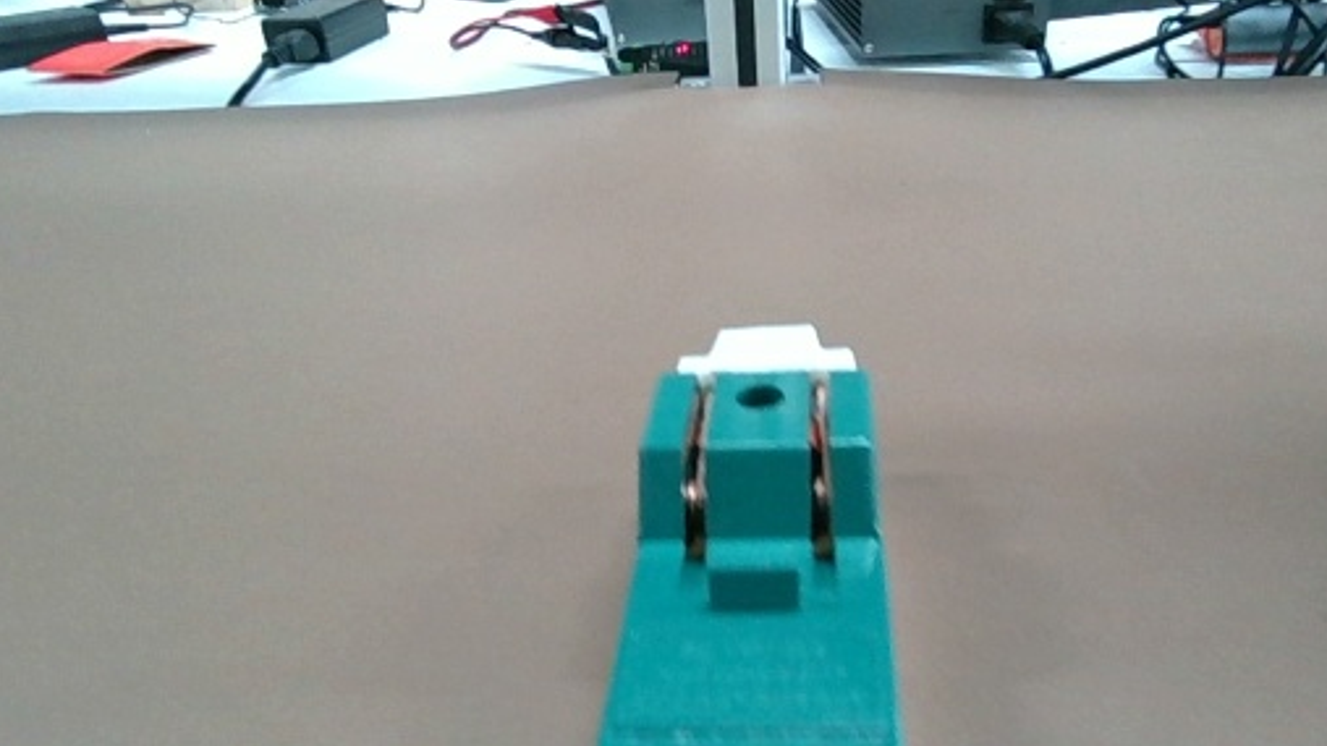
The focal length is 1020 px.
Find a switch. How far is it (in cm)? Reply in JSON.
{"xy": [752, 653], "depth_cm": 14.8}
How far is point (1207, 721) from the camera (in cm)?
17.4
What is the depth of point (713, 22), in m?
0.510
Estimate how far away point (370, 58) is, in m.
0.695
